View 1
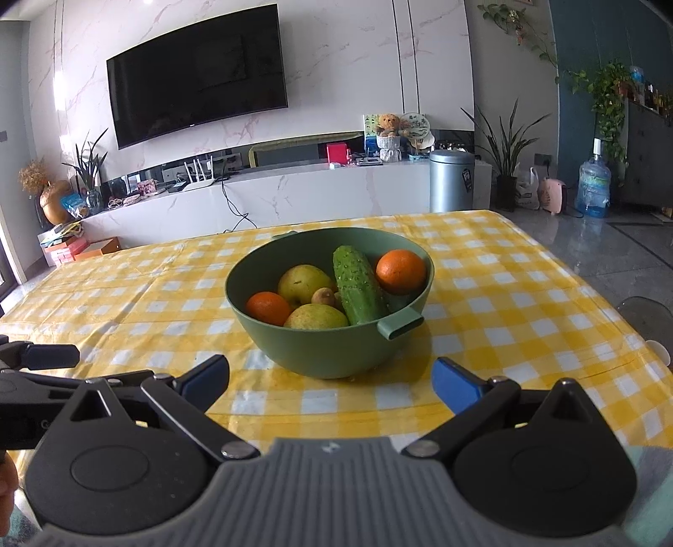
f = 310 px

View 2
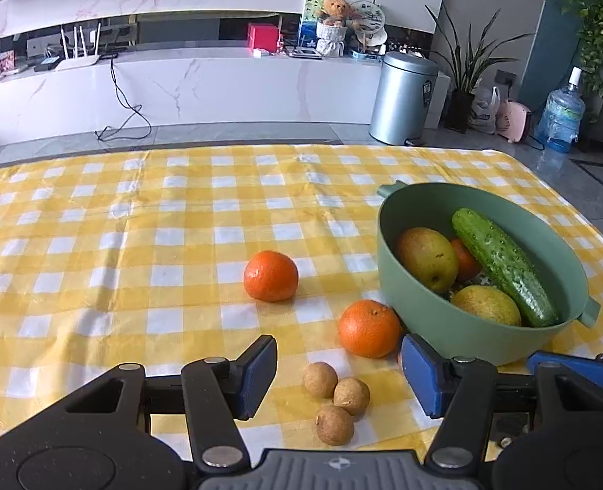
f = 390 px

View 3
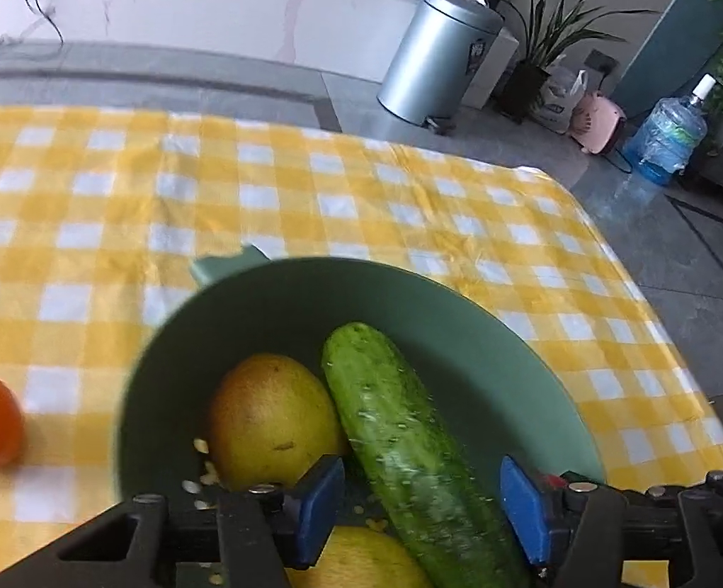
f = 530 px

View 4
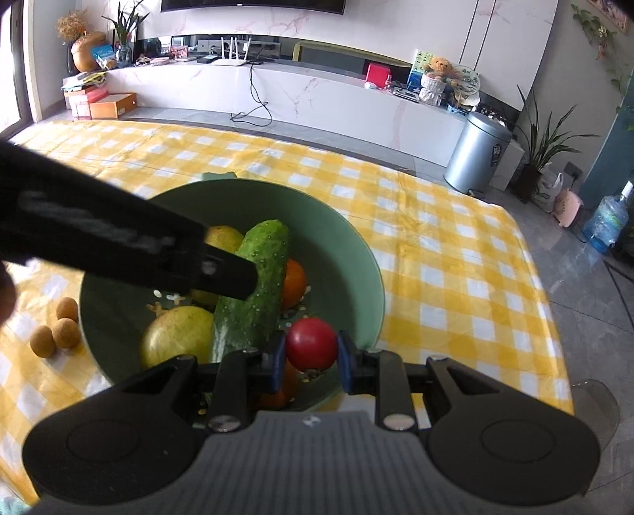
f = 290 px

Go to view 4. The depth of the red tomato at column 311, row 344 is 0.4 feet.
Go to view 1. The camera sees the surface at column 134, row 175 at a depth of 6.2 feet.
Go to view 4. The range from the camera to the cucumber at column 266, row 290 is 0.6 feet.
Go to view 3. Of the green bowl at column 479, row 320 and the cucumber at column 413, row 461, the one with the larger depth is the green bowl.
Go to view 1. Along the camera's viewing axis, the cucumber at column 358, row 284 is 0.9 feet out.
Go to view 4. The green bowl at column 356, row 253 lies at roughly 0.7 feet from the camera.
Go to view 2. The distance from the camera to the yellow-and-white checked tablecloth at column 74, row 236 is 1.2 feet.
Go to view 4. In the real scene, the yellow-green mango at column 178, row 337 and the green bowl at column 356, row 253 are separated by 0.4 feet, point to point.
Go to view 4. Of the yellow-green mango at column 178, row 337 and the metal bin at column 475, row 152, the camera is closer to the yellow-green mango.
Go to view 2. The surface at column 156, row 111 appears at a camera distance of 5.1 feet.
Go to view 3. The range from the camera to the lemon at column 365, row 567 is 0.5 feet.
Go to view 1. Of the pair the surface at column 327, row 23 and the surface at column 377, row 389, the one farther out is the surface at column 327, row 23.
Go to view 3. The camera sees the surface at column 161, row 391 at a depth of 0.6 feet.
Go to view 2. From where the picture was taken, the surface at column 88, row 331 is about 0.9 feet away.
